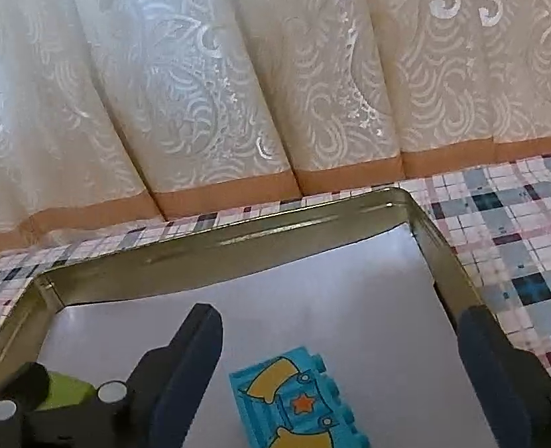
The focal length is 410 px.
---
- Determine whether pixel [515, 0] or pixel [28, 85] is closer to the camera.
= pixel [515, 0]
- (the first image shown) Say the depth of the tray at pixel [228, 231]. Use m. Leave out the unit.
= 0.275
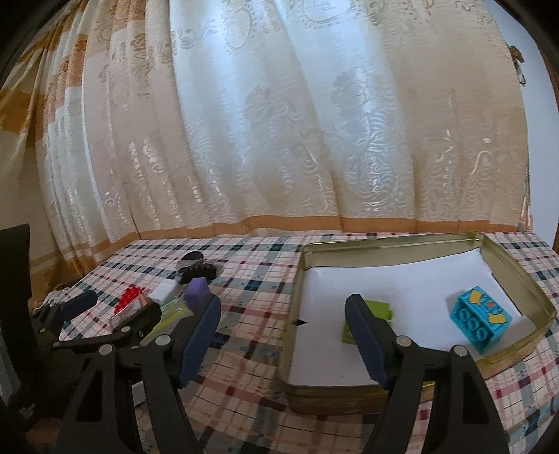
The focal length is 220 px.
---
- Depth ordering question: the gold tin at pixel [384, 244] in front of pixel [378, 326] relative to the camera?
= No.
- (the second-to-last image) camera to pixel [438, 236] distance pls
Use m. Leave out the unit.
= 0.199
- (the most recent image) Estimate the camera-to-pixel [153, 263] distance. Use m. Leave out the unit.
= 0.414
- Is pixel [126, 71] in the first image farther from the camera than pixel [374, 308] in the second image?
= Yes.
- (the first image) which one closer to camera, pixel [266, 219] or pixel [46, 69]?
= pixel [266, 219]
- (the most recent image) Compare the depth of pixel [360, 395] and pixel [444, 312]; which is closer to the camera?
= pixel [360, 395]
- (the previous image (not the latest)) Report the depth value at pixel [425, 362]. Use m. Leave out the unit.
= 0.188
